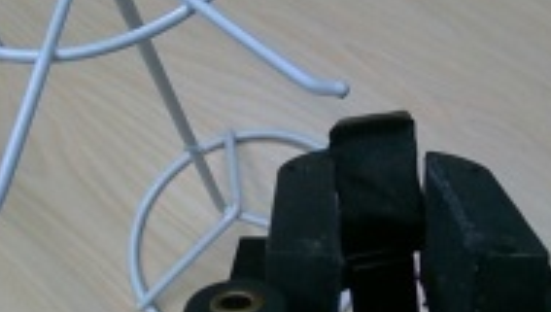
Does point [150, 272] or the strap at pixel [374, 158] sit farther from the camera? Point [150, 272].
Of point [301, 246] and point [272, 150], is the latter farther from the camera? Yep.
Need the camera-distance difference: point [16, 109] minus point [272, 275]. (in cm) 36.1 centimeters.
Could you estimate how far point [59, 51] is from the camera (cm)? 16.5 centimeters.
